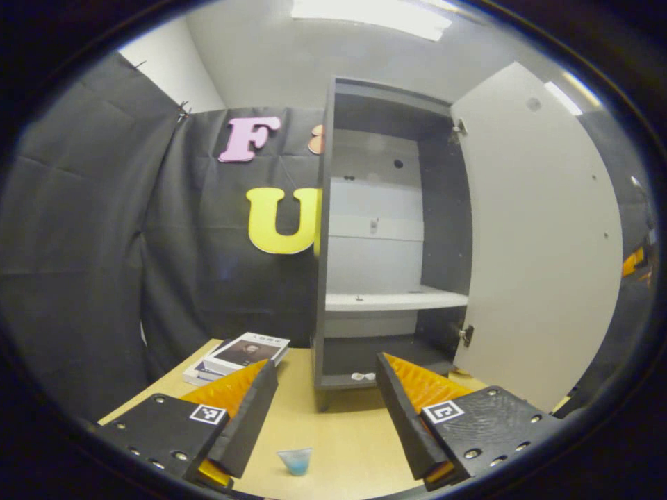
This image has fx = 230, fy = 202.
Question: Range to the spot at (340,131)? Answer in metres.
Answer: Approx. 0.754 m.

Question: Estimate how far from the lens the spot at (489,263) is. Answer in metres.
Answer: Approx. 0.407 m.

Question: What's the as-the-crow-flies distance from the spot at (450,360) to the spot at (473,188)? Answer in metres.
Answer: Approx. 0.519 m.

